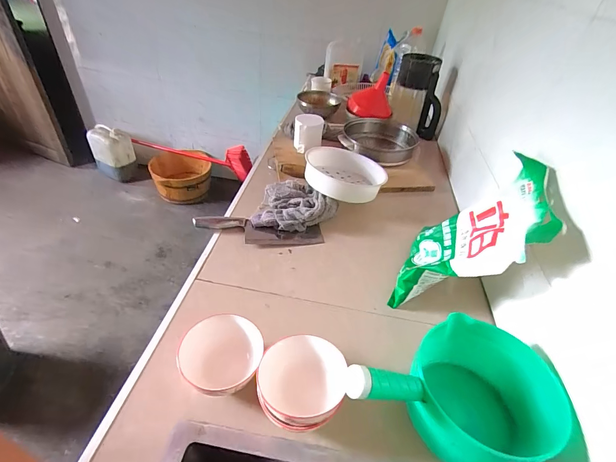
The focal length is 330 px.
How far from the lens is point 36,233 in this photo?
1.616 m

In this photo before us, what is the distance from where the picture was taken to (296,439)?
1.450ft

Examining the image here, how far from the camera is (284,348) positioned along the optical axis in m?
0.463

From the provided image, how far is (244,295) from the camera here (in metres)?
0.619

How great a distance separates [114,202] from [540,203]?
2.094m

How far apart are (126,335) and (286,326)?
974mm

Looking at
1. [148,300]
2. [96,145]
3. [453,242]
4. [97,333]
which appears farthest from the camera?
[96,145]

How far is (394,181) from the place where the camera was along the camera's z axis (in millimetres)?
919

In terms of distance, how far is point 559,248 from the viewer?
1.561 ft

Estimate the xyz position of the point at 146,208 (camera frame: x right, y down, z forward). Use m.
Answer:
(-0.923, -0.131, 1.875)

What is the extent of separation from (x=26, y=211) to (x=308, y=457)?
2055 millimetres

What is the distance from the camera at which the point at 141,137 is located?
6.609 feet

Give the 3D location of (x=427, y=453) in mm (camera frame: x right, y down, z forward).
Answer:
(160, 297, 437)

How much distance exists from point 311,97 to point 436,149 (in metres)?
0.500

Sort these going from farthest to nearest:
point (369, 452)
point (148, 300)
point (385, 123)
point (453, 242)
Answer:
point (148, 300) → point (385, 123) → point (453, 242) → point (369, 452)

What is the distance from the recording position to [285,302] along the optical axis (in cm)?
61.4

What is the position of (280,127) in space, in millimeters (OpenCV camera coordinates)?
(-96, -356, 1131)

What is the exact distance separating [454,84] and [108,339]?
1560 mm

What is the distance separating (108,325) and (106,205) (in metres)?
0.937

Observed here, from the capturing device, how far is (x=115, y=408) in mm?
447

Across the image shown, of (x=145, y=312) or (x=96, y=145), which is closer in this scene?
(x=145, y=312)

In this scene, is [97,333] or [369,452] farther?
[97,333]

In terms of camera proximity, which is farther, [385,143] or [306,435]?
[385,143]
